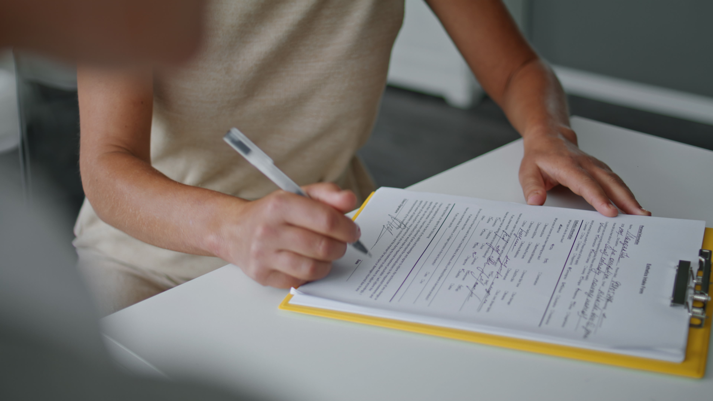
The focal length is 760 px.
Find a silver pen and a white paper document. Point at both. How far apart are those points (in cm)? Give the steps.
Silver pen: at (269, 168), depth ~ 54.3 cm
White paper document: at (515, 273), depth ~ 55.5 cm
Offset in the image plane ~ 19.4 cm
Depth offset = 55.5 - 54.3 = 1.2 cm
Straight-line distance = sqrt(offset in the image plane**2 + depth offset**2) = sqrt(19.4**2 + 1.2**2) = 19.4 cm
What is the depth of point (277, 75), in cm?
82.3
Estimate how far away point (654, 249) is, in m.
0.57
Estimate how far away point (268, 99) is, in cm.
82.8
